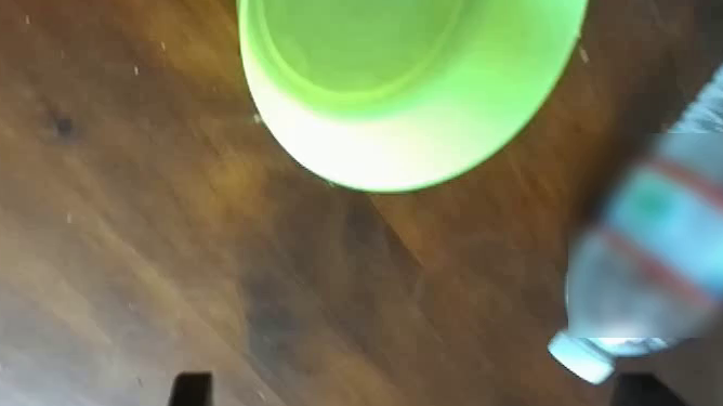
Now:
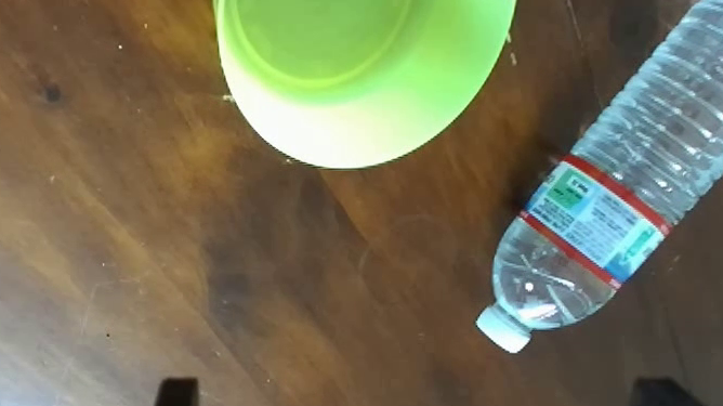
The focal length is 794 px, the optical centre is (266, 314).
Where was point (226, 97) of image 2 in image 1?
[257, 119]
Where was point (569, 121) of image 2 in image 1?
[650, 122]
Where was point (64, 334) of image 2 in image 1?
[92, 383]
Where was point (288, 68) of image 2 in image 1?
[325, 82]
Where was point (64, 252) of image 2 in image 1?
[86, 296]
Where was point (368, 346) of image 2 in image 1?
[427, 380]
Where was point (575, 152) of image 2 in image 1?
[658, 156]
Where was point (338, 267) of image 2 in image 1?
[390, 297]
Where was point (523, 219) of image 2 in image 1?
[600, 233]
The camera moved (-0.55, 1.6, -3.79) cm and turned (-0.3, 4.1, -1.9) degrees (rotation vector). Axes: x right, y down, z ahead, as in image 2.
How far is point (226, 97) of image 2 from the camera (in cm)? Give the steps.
In image 1: (257, 119)
Lens distortion: small
Corrected for the turn = (257, 119) rotated by (0.3, -4.1, 1.9) degrees = (207, 113)
Shift in x = 207 - 226 = -19 px
Pixels from centre = 207 - 266 = -59 px
Depth = (focal length * move right - pixels from centre * move ahead) / shift = (794 * (-0.55) - (-59) * (-3.79)) / (-19) = (-436.7 - 223.61) / (-19) = -660.31 / (-19) = 34.8 cm
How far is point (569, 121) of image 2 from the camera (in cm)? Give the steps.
In image 1: (650, 122)
Lens distortion: small
Corrected for the turn = (650, 122) rotated by (0.3, -4.1, 1.9) degrees = (588, 135)
Shift in x = 588 - 569 = 19 px
Pixels from centre = 588 - 266 = 322 px
Depth = (focal length * move right - pixels from centre * move ahead) / shift = (794 * (-0.55) - 322 * (-3.79)) / 19 = (-436.7 - (-1220.38)) / 19 = 783.68 / 19 = 41.2 cm
